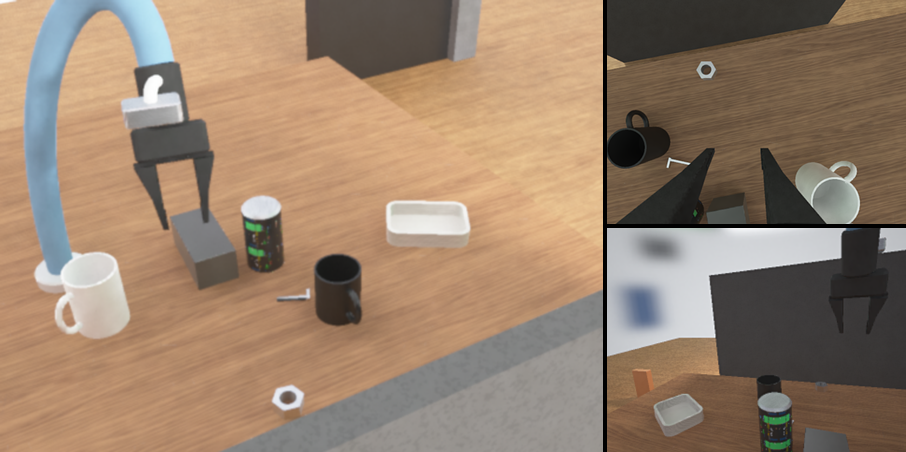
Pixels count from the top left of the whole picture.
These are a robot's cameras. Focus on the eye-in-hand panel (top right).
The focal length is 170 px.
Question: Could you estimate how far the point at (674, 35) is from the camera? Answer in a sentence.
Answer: The point at (674, 35) sits about 34.5 inches away.

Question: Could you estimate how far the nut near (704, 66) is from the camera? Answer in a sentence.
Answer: The nut near (704, 66) sits about 15.4 inches away.

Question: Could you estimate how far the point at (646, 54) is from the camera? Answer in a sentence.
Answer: The point at (646, 54) sits about 39.5 inches away.

